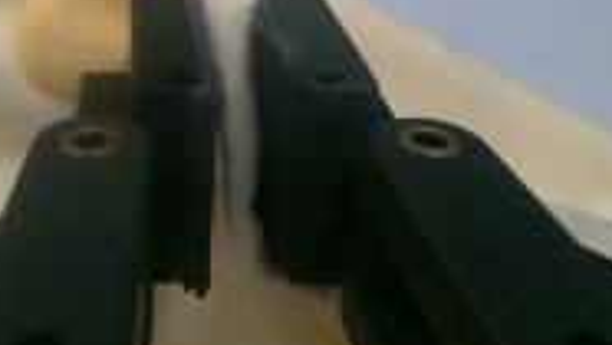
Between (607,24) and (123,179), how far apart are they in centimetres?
19.3

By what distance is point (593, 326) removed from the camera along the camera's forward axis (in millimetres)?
63

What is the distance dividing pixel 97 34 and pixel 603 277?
8.6 cm

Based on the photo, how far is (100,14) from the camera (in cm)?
11.9

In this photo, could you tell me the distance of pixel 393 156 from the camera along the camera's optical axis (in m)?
0.08

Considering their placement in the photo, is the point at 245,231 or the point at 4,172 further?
the point at 4,172

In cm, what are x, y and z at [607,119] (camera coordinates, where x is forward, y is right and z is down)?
(21.2, 8.0, -1.5)

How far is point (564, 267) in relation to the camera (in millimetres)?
69

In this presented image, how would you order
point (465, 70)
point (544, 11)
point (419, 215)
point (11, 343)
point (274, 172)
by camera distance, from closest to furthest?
point (11, 343), point (419, 215), point (274, 172), point (465, 70), point (544, 11)

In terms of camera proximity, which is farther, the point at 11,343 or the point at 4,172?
the point at 4,172

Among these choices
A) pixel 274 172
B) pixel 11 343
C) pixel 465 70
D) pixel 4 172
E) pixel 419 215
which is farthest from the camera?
pixel 465 70

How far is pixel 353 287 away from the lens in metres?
0.09

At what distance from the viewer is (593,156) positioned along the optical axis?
18.9 cm

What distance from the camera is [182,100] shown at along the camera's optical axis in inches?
3.32

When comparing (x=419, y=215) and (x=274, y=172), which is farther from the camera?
(x=274, y=172)

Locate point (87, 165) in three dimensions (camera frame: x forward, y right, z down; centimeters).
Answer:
(7.4, -2.3, -0.1)

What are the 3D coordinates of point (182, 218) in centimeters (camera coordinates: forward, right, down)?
(8.9, -1.6, 0.6)

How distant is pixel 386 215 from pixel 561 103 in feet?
0.41

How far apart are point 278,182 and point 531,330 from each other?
0.04 m

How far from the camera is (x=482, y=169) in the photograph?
0.266ft

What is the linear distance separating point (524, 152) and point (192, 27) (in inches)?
4.30

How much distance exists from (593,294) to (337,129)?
1.32 inches

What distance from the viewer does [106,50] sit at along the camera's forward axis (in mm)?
119
